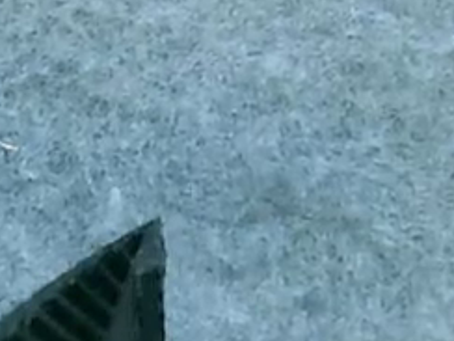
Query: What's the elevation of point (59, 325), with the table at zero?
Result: Relative to the table, the height of point (59, 325) is 63 millimeters.
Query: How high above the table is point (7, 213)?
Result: Relative to the table, the height of point (7, 213) is 0 millimeters.
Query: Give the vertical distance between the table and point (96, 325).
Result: Measured up from the table, point (96, 325) is at 60 millimeters.
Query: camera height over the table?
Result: The camera is 168 millimeters above the table.
